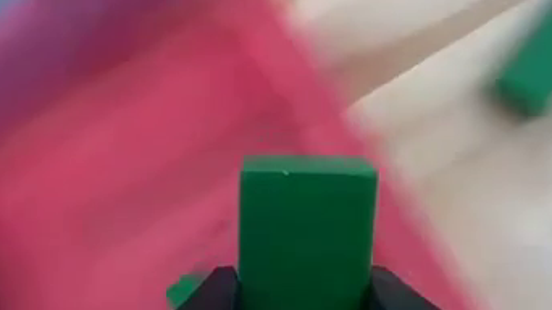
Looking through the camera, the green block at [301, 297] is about 88mm away.
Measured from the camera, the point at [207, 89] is 248mm away.
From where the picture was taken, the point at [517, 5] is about 235mm away.
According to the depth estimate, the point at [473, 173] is 221mm from the camera.
